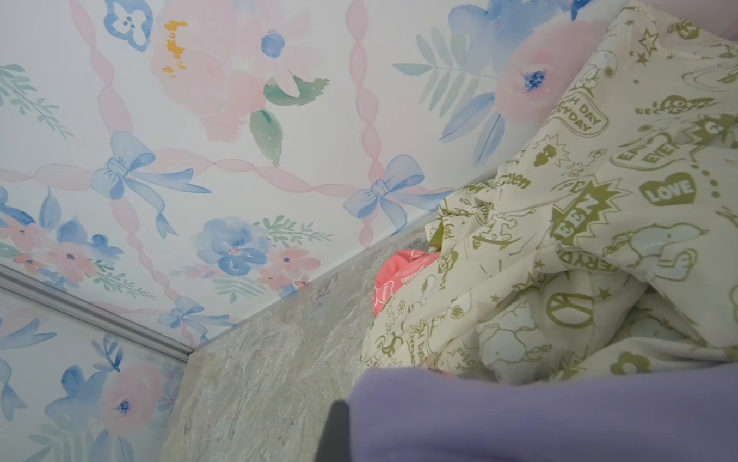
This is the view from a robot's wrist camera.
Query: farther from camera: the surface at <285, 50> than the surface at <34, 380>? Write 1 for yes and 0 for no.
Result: 0
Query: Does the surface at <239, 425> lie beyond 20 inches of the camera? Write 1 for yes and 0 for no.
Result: 1
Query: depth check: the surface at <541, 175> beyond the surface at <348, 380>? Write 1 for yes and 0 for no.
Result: 0
